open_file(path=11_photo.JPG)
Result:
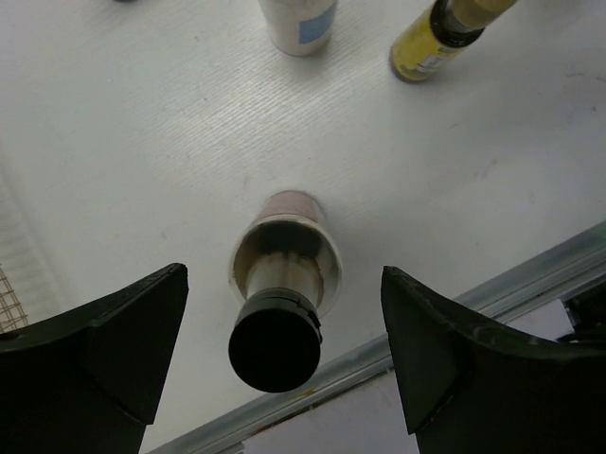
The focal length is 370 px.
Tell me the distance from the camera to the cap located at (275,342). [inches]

About 5.0 in.

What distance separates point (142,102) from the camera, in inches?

About 13.7 in.

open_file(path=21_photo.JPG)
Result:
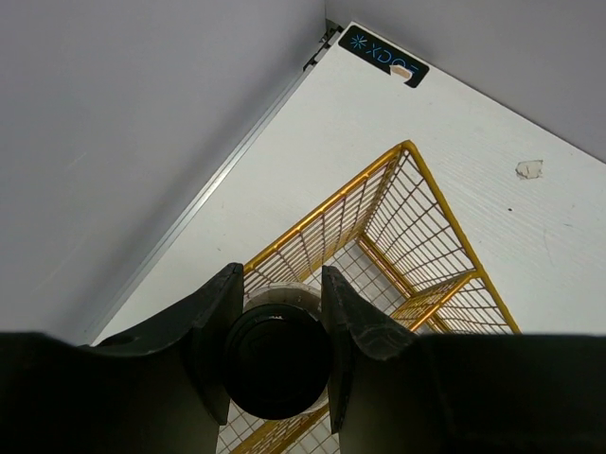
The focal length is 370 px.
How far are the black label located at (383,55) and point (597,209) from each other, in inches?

About 11.4 in.

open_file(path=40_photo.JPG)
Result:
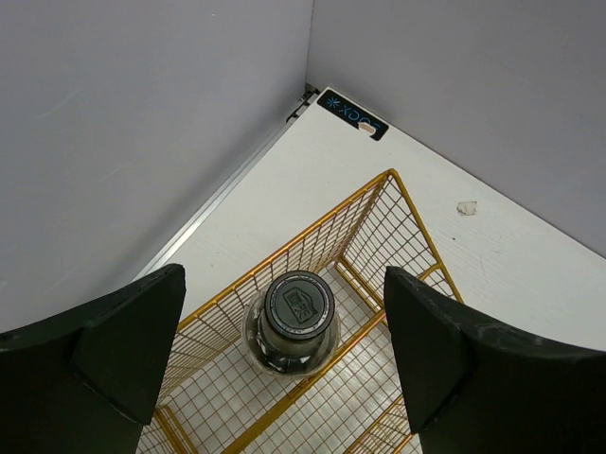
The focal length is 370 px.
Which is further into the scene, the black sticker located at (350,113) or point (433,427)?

The black sticker located at (350,113).

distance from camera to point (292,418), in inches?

About 15.7 in.

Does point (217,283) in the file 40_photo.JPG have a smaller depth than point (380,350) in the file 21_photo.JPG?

No.

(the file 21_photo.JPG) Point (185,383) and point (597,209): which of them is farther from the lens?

Point (597,209).

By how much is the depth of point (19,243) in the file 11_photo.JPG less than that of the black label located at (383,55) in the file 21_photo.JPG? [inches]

2.6 in.

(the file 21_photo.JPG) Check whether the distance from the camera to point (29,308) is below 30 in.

Yes.

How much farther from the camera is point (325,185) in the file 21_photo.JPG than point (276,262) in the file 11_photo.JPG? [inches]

8.7 in.

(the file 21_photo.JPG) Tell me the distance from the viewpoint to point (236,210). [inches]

About 16.4 in.

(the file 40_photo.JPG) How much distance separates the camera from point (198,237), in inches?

About 18.6 in.

